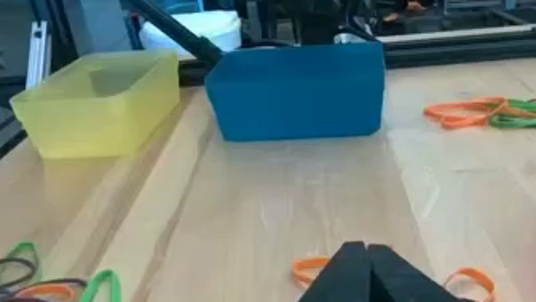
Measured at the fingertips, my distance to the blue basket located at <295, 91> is 41.5 centimetres.
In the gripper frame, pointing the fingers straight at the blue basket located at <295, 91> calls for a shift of 3.6 centimetres left and 4.7 centimetres down.
